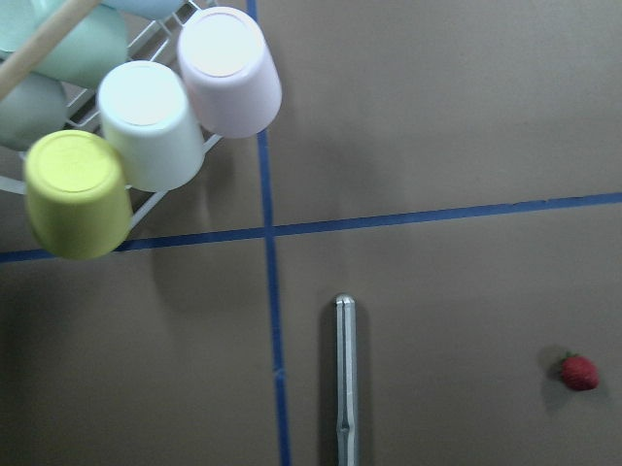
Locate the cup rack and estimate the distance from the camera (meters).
(86, 115), 0.450 m

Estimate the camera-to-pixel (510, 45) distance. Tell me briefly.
About 0.446 m from the camera.

